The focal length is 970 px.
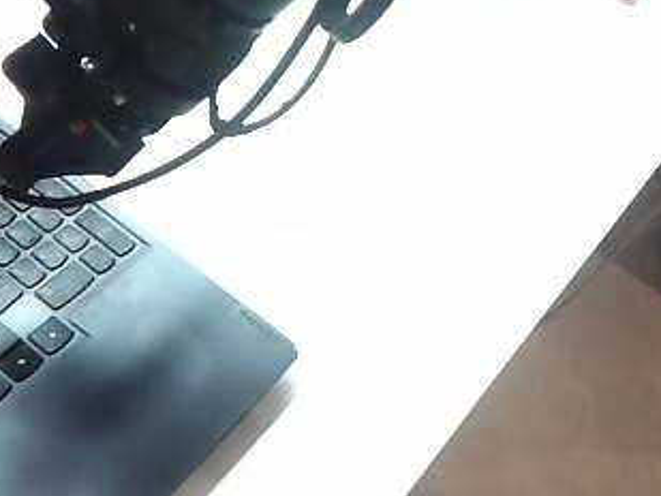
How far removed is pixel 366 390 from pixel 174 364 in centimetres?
10.9

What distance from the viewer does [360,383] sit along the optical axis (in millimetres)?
521

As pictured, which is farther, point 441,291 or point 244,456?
point 441,291

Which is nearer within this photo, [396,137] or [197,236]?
[197,236]

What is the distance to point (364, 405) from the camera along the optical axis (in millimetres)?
514

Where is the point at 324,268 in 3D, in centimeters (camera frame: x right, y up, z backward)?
(-0.4, -1.2, -56.2)

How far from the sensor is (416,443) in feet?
1.663

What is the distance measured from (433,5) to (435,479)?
0.810 metres

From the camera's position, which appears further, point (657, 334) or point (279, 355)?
point (657, 334)

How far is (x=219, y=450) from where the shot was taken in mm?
478

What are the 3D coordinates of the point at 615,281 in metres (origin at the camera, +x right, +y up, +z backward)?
(0.472, -0.057, -1.662)

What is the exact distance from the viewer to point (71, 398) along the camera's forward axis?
1.480 feet

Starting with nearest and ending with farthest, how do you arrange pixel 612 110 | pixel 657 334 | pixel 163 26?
pixel 163 26, pixel 612 110, pixel 657 334

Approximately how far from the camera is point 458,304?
0.569 m

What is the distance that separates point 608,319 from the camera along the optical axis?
1609 millimetres

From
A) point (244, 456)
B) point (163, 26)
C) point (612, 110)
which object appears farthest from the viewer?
point (612, 110)

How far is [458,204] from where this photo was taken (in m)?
0.617

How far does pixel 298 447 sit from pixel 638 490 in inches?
42.23

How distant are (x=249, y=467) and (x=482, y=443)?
0.987 meters

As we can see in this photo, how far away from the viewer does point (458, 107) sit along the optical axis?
67.1 cm

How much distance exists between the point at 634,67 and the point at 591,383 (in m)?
0.872

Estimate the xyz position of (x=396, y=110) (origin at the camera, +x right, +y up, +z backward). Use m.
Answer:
(0.044, 0.092, -0.656)

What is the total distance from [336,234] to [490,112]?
6.49 inches
